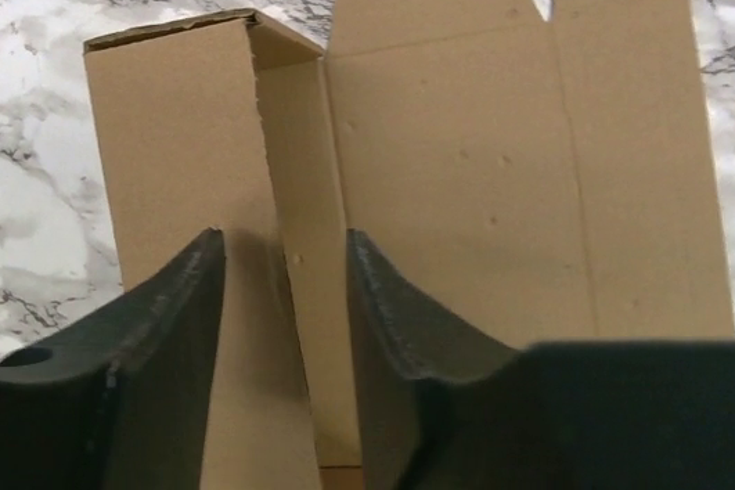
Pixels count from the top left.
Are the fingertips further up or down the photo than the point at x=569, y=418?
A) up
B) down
A
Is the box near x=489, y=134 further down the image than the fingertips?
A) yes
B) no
B
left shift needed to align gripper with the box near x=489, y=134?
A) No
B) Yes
A
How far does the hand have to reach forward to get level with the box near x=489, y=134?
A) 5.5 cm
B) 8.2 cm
B
